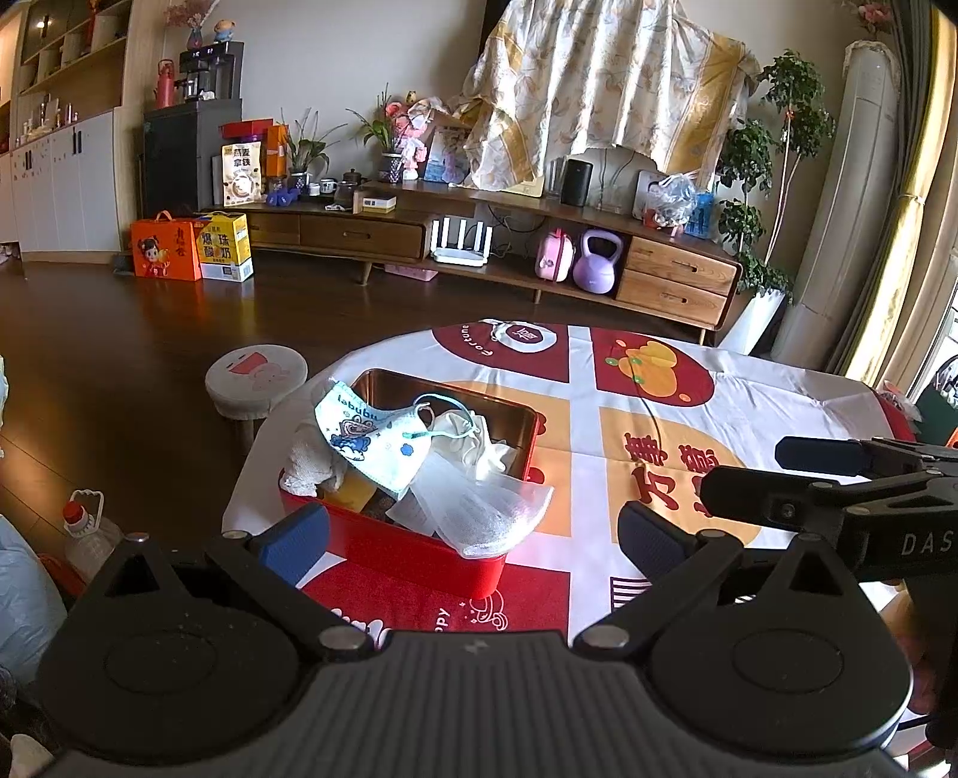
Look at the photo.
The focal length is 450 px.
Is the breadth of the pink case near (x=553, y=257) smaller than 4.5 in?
no
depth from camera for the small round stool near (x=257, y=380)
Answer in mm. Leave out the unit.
1005
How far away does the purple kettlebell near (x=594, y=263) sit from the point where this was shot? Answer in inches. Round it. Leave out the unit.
69
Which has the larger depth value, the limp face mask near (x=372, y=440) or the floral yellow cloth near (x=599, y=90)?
floral yellow cloth
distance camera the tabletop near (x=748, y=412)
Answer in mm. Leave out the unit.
604
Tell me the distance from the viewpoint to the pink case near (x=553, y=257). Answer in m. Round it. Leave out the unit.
1.76
